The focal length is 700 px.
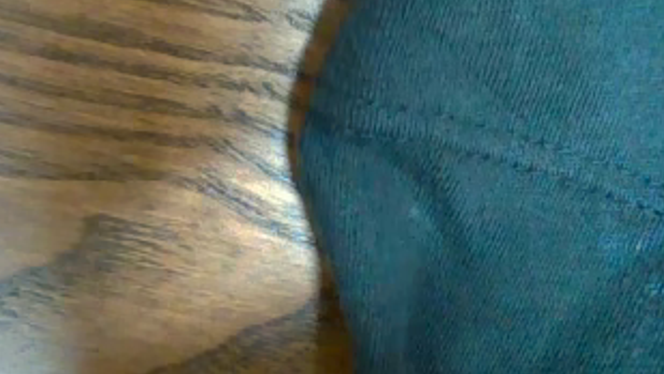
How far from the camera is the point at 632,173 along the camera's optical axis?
8.5cm

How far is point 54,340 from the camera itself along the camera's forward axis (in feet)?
0.285

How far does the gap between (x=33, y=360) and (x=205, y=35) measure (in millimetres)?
45

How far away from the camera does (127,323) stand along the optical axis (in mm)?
87

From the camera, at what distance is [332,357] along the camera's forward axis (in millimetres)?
91

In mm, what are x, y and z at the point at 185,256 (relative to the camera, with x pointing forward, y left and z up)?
(86, 18, -9)

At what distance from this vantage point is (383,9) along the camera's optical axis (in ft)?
0.258

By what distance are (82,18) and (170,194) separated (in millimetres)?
21

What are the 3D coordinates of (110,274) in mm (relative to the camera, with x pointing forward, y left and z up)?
(85, 26, -11)

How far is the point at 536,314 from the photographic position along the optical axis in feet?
0.290

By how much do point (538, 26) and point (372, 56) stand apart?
1.9cm

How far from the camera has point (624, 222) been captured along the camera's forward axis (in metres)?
0.087

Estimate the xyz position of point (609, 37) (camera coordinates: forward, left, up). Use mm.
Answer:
(81, -33, 18)

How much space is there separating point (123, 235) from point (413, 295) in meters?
0.036

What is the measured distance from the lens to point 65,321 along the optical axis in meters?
0.086

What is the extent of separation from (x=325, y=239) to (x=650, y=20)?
0.047 metres

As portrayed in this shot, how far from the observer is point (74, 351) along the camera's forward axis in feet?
0.287

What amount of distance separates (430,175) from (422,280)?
0.014 metres
